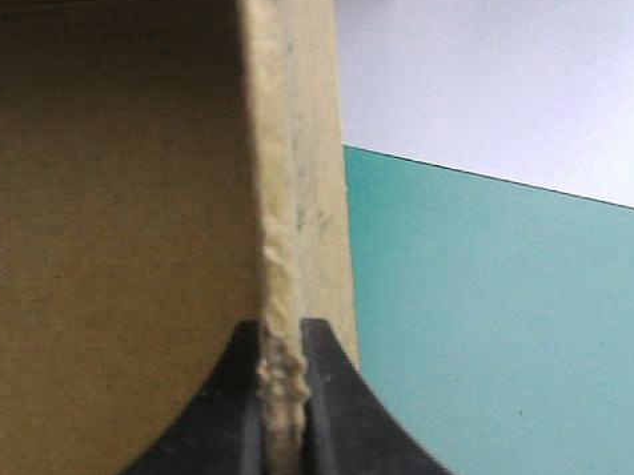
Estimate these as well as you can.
How far is the surface at (577, 257) from where the picture was taken? (in inches)
Answer: The camera sees the surface at (577, 257) at a depth of 22.6 inches.
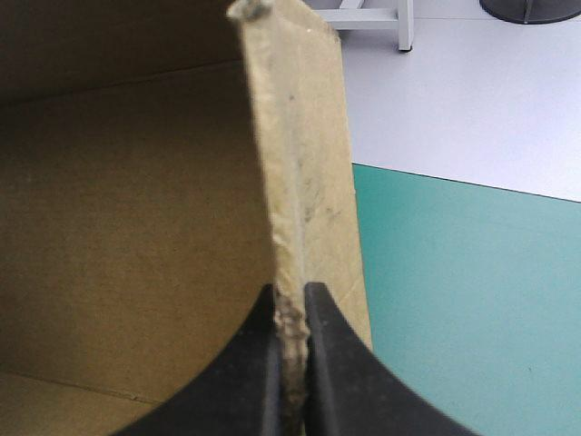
How far is the surface at (476, 156) from where the picture was taken? (in inches)
Answer: The camera sees the surface at (476, 156) at a depth of 68.8 inches.
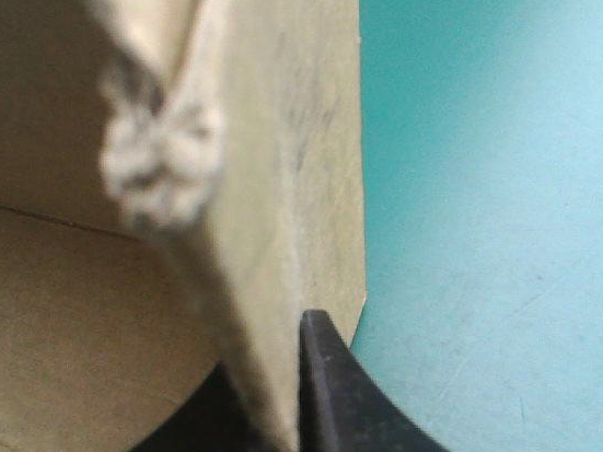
How far is the surface at (420, 335) from where the picture was taken? (in inches)
Answer: The camera sees the surface at (420, 335) at a depth of 8.9 inches.
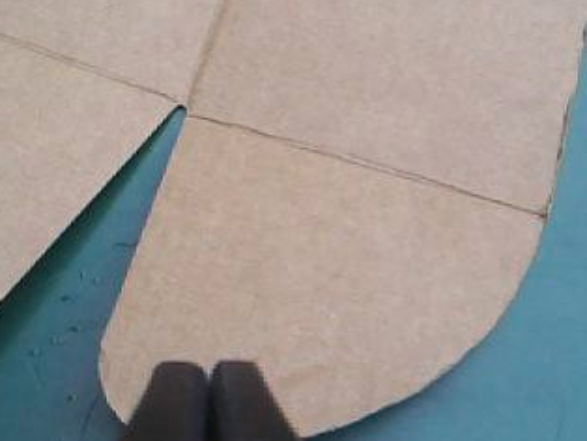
How far is the surface at (141, 62) from where the picture was taken? (in inches)
Answer: The camera sees the surface at (141, 62) at a depth of 8.4 inches.
